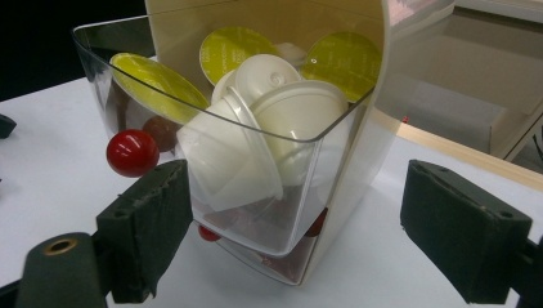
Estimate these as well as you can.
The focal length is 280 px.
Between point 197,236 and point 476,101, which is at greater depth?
point 476,101
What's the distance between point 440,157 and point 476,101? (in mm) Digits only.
2235
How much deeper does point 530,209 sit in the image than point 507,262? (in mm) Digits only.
235
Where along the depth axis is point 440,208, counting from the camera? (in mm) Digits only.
76
